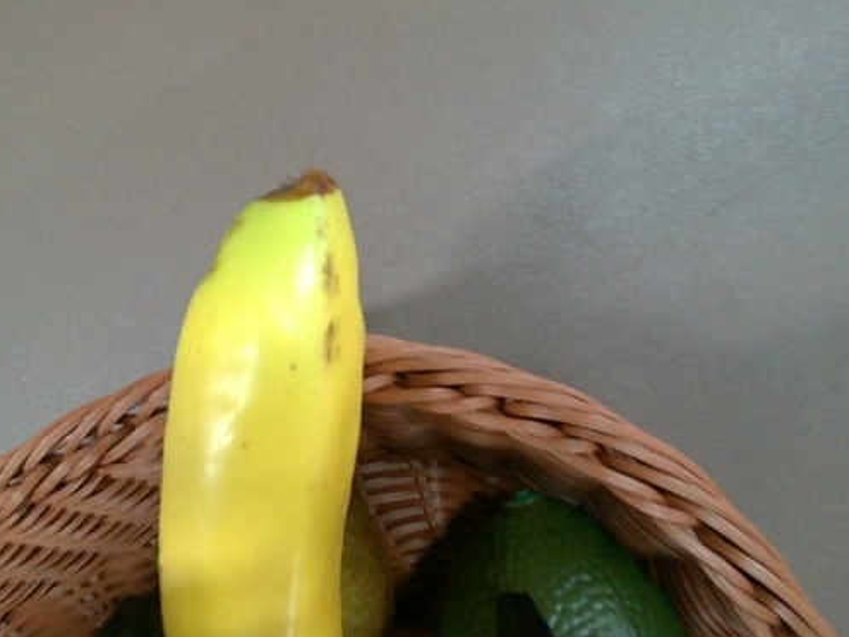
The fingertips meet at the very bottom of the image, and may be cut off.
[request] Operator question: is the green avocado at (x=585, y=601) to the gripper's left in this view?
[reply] no
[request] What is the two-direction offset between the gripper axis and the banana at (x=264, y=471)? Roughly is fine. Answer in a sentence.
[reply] The alignment correction needed for the banana at (x=264, y=471) in the gripper frame is 0 inches left and 2 inches up.
